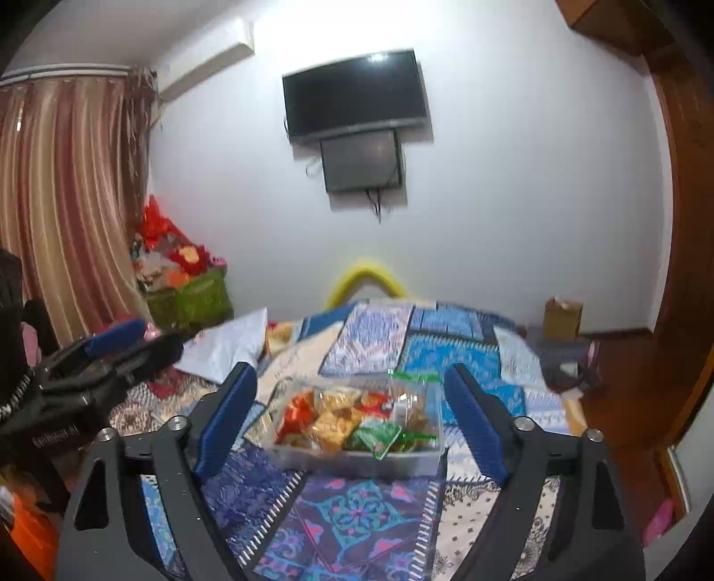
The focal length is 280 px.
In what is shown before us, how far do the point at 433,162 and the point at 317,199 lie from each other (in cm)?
65.1

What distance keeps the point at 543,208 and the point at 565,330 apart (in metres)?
0.632

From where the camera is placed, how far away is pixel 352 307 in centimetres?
79.6

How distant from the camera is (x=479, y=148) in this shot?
1.117 m

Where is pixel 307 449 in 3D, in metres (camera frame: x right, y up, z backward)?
(-0.056, -0.207, -0.330)

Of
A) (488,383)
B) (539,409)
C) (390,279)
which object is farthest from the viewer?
(390,279)

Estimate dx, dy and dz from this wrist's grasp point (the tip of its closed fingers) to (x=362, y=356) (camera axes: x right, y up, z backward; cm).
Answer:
(3.0, -9.8, -48.4)

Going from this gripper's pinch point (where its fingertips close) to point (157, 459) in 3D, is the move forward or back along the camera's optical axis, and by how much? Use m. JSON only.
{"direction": "back", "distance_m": 0.073}

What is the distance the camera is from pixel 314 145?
133.2 centimetres

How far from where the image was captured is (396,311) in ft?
2.421

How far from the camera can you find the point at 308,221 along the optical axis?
4.951 ft

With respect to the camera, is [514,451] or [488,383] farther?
[488,383]

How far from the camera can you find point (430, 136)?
1163 millimetres

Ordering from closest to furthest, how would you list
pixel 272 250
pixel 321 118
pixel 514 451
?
pixel 514 451 < pixel 321 118 < pixel 272 250

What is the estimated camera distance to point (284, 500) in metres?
0.304

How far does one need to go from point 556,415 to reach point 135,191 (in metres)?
2.496

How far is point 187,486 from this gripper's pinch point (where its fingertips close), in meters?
0.091

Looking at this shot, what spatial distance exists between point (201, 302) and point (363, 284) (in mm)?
1009

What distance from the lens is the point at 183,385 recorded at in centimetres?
84.2

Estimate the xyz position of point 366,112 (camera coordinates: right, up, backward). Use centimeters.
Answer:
(8.7, 89.7, -113.2)

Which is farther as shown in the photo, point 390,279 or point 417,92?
point 390,279

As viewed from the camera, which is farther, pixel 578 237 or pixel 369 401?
pixel 578 237

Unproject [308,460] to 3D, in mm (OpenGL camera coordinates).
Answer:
(-58, -234, -344)

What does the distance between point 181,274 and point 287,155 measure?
93.2cm

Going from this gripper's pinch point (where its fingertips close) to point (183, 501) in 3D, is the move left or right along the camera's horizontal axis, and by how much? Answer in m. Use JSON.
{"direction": "left", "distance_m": 0.042}

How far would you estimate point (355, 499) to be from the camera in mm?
299

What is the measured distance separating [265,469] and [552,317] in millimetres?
1330
